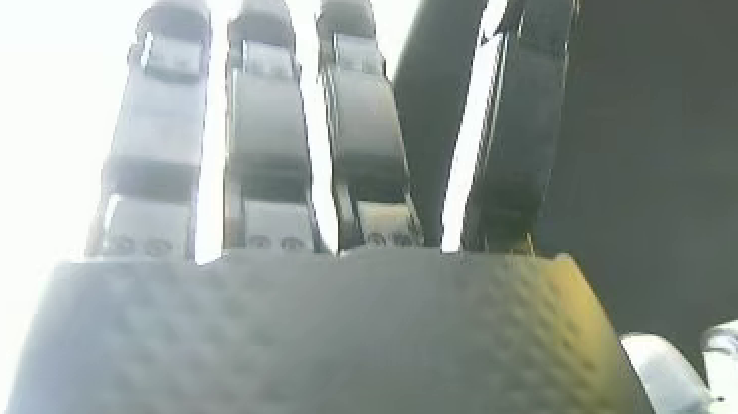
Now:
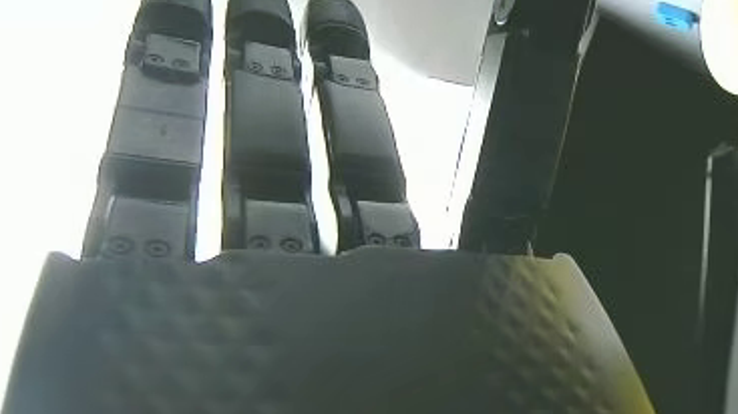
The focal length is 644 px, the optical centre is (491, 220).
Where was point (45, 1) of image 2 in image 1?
out of view
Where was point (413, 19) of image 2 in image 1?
out of view
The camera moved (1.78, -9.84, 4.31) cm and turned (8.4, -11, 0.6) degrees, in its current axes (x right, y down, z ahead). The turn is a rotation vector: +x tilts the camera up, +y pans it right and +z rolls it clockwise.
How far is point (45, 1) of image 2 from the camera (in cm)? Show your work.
Same point in image 1: out of view, so can't triangulate
Depth ≈ 26.1 cm
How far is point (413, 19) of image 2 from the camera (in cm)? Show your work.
Same point in image 1: out of view, so can't triangulate
Depth ≈ 41.6 cm
